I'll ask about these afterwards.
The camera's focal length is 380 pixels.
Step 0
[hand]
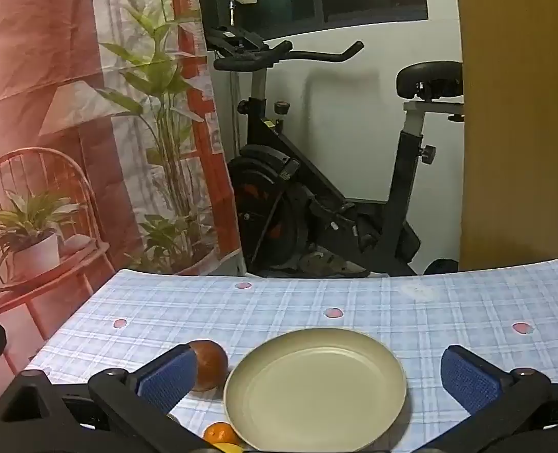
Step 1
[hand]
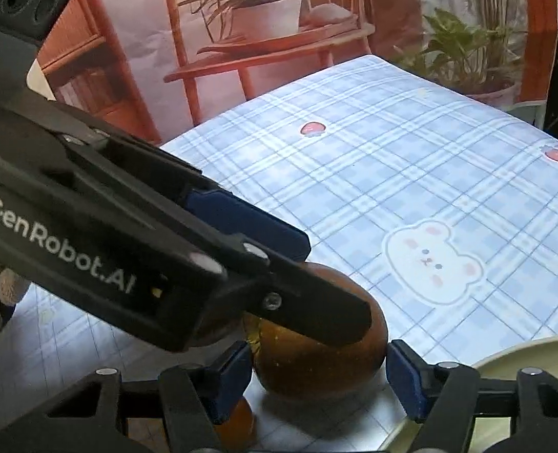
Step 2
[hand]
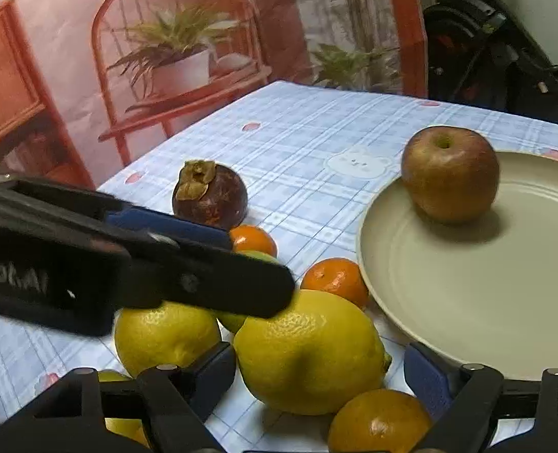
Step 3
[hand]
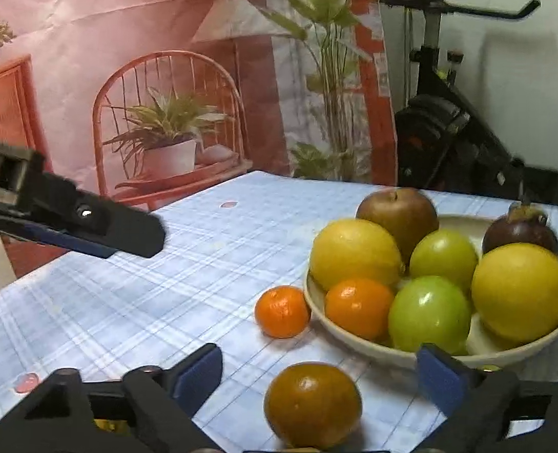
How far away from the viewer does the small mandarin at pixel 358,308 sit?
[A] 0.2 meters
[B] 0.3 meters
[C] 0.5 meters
A
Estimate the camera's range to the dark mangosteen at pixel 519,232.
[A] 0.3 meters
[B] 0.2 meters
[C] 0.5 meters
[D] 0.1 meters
B
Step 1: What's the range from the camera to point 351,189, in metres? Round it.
0.3 meters
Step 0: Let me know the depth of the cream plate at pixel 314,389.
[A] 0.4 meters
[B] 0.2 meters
A
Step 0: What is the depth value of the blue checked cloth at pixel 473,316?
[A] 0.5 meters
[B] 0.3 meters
A
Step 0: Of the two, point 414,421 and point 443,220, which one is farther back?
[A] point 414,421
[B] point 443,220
B
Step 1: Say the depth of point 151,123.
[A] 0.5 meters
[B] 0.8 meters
B
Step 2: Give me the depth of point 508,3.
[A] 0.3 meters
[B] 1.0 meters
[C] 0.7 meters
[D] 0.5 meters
B
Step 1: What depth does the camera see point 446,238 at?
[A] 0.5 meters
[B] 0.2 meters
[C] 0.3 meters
B
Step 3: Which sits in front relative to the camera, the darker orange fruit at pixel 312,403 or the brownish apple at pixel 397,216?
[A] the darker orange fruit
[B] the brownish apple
A
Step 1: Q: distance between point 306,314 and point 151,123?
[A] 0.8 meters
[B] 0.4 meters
A
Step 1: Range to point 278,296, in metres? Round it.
0.1 meters
